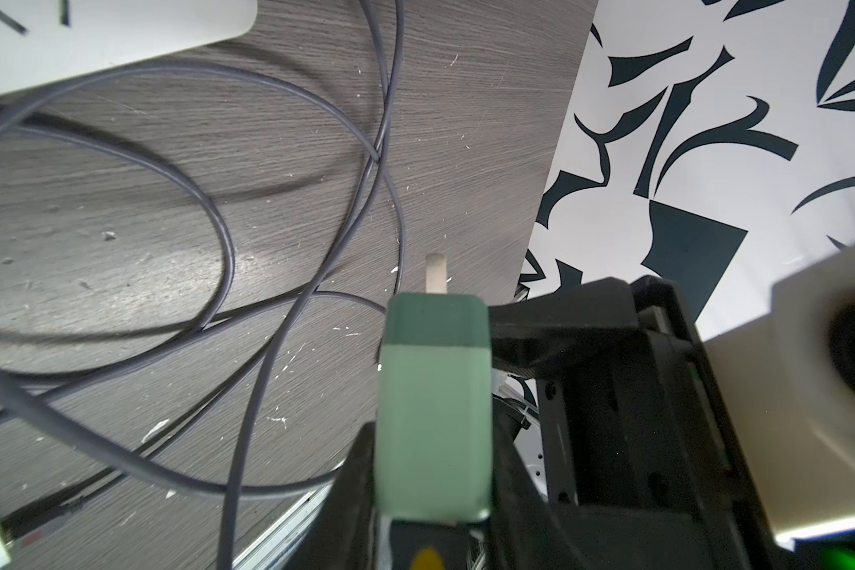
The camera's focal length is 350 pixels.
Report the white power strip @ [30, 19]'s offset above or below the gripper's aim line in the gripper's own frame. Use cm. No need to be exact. 10 cm up.
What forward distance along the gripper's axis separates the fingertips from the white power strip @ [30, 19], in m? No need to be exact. 0.06 m.
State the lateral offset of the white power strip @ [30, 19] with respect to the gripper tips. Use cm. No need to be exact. 12 cm left.
